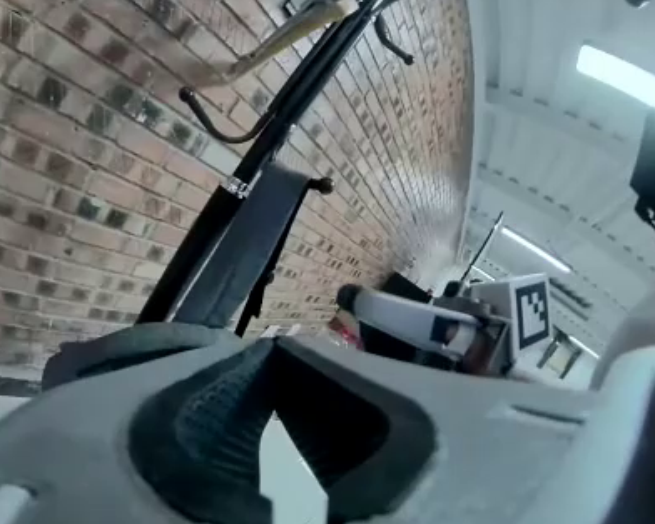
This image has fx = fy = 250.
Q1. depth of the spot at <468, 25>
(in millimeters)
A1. about 1037 mm

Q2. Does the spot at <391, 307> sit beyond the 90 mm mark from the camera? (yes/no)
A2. yes

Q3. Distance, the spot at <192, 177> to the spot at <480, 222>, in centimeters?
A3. about 494.6 cm

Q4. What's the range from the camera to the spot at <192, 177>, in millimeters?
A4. about 517 mm

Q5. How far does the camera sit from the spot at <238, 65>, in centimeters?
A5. about 38.7 cm

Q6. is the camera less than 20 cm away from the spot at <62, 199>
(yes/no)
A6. no

